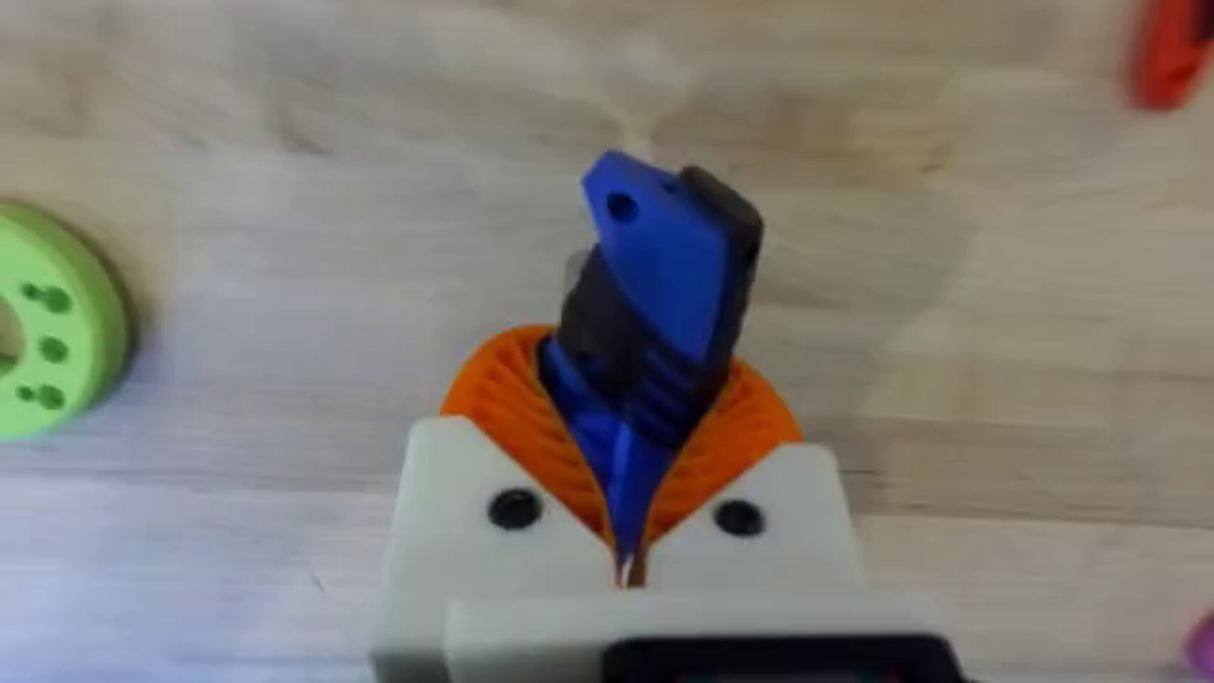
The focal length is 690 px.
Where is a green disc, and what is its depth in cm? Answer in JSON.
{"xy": [61, 295], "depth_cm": 25.6}
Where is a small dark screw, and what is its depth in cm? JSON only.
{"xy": [516, 509], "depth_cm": 13.9}
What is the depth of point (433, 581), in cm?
12.4
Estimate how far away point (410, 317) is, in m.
0.279
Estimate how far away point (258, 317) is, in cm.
27.7
